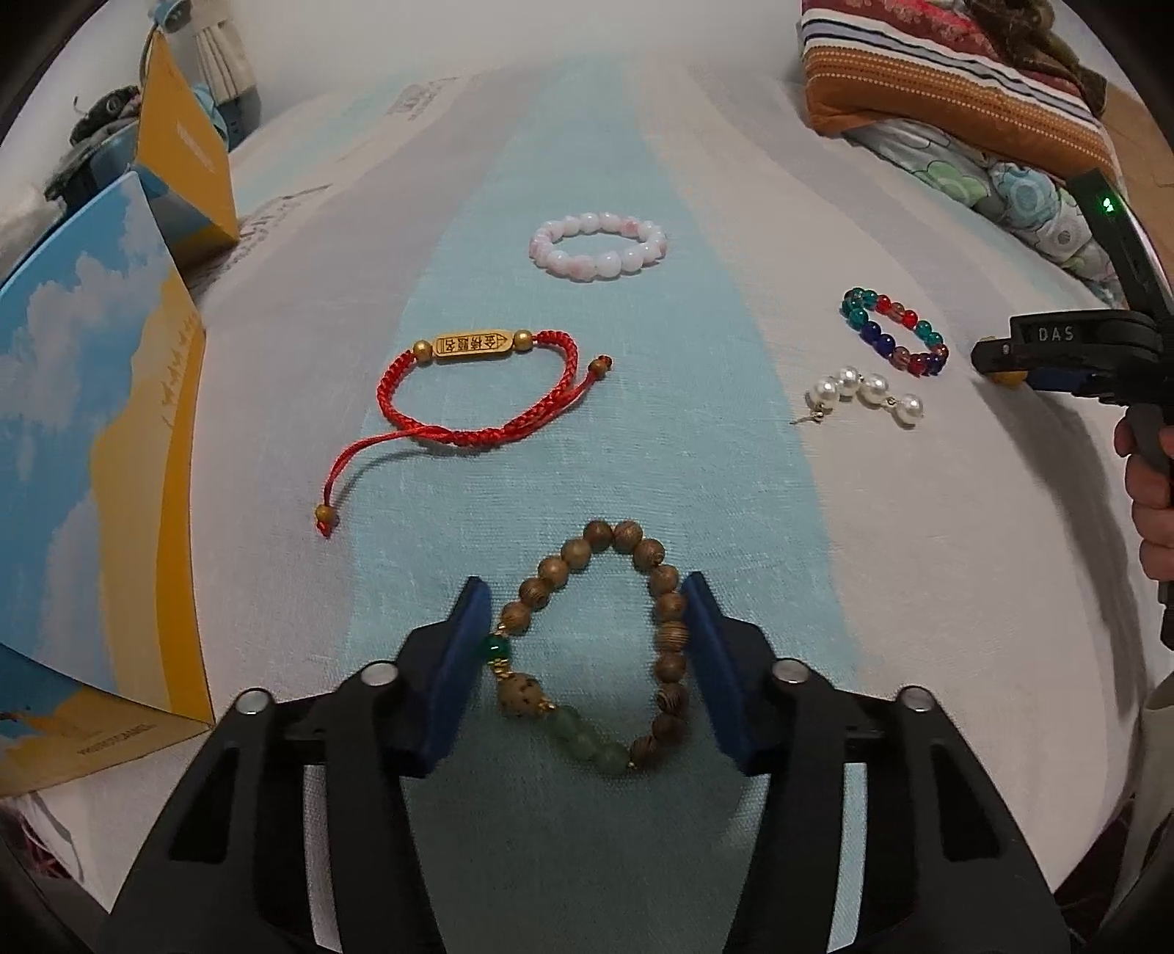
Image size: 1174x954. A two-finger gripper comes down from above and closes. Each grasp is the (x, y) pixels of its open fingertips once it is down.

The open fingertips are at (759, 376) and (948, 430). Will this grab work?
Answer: Yes

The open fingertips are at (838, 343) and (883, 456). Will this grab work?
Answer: Yes

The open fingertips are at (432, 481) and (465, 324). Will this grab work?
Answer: Yes

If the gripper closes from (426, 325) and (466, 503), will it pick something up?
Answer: Yes

